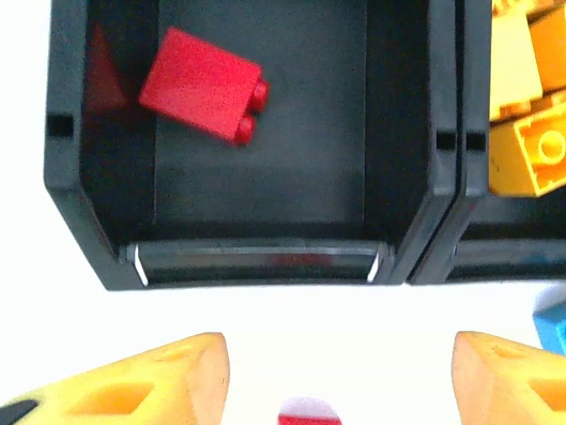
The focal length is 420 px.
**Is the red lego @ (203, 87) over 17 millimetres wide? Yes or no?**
Yes.

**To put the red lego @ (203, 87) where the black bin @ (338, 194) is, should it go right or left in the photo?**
right

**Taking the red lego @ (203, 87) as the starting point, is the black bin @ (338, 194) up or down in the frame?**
down

